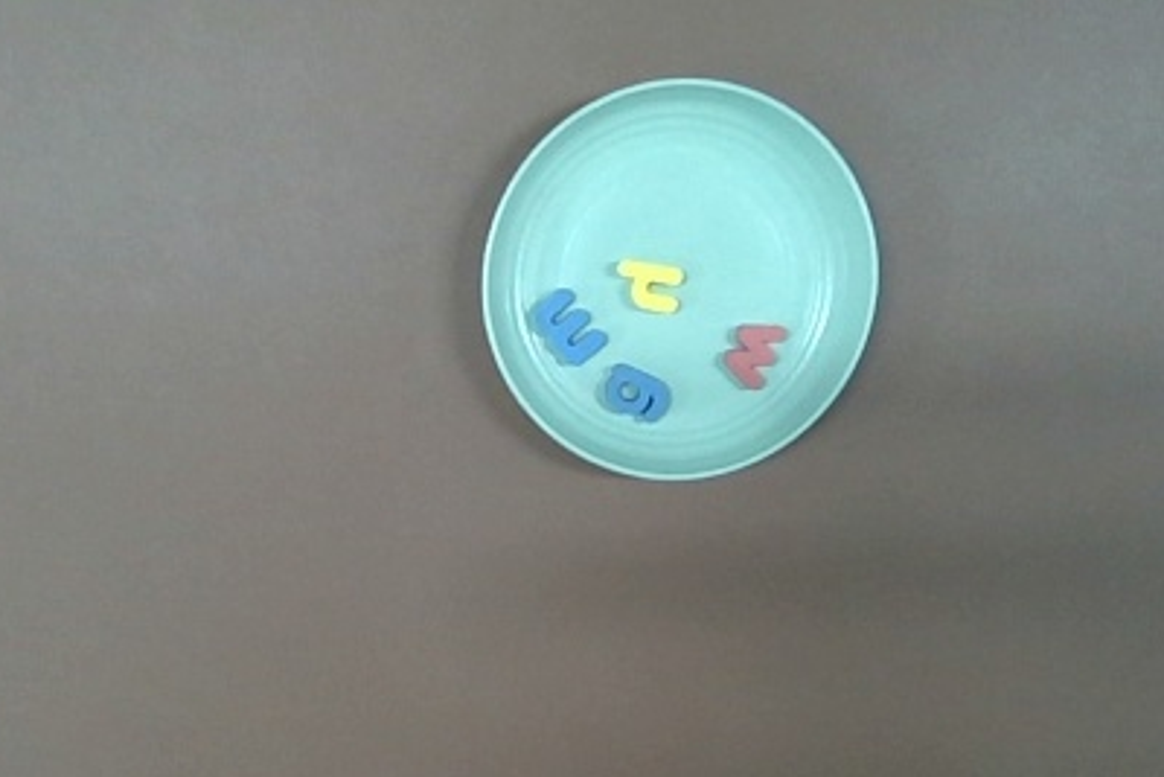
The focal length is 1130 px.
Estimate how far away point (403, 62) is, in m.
0.570
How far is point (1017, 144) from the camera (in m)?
0.578
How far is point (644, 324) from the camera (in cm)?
59.6
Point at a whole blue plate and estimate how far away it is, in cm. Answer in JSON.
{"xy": [682, 254], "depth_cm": 58.7}
